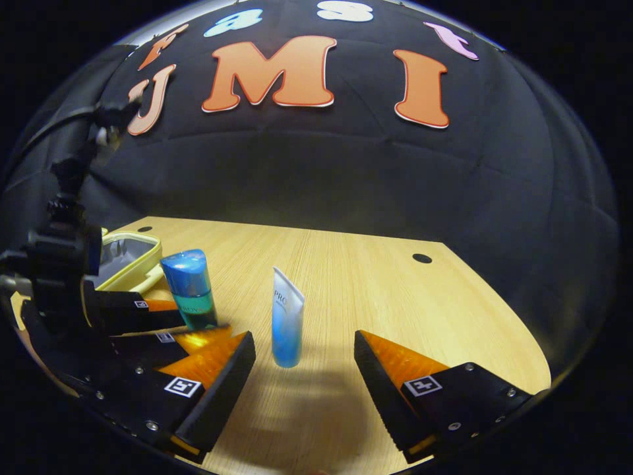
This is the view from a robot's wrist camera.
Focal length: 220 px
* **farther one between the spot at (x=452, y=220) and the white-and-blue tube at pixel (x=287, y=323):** the spot at (x=452, y=220)
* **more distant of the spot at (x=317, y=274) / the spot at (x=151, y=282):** the spot at (x=317, y=274)
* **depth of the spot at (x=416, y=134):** 431 mm
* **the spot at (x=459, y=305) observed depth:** 308 mm
